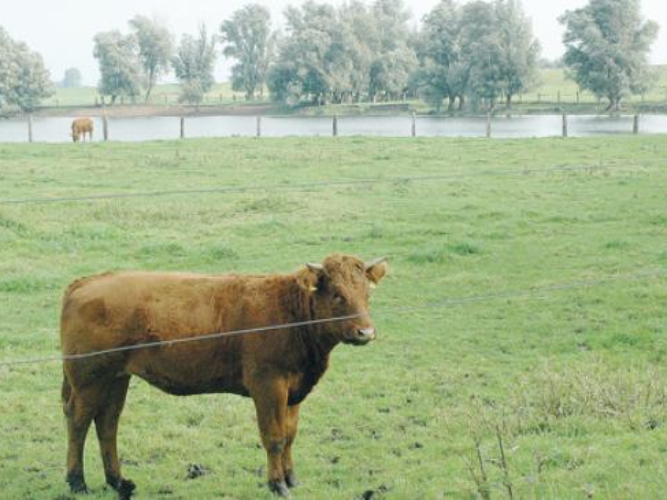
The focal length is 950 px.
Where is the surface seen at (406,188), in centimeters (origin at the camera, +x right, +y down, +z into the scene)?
(176, -150, 2328)

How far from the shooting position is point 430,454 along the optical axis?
27.2ft

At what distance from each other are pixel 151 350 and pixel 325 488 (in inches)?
70.9

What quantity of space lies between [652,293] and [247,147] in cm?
2233

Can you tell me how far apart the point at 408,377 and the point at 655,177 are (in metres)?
15.4

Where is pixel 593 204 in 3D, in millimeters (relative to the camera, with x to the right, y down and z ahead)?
(5596, -973, 20772)

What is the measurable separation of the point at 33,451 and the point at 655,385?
586 centimetres

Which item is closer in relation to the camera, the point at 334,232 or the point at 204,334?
the point at 204,334

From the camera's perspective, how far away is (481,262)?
1611 centimetres

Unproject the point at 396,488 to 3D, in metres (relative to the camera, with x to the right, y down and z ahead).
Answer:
(0.50, 1.88, 7.54)

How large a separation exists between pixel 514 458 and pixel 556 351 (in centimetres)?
406

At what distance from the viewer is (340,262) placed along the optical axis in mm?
7564

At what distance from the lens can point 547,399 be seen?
913cm

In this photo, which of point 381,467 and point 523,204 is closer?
point 381,467

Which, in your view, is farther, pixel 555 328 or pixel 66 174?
pixel 66 174

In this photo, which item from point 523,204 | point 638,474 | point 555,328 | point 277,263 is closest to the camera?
point 638,474

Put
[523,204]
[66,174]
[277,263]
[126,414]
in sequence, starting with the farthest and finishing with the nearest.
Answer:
1. [66,174]
2. [523,204]
3. [277,263]
4. [126,414]

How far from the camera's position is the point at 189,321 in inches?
298

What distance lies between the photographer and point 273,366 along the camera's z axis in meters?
7.51

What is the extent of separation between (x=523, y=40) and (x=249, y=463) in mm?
75589

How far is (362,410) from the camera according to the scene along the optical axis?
9677mm

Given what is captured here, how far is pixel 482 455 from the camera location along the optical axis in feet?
25.9

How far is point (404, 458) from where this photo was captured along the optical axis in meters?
8.29
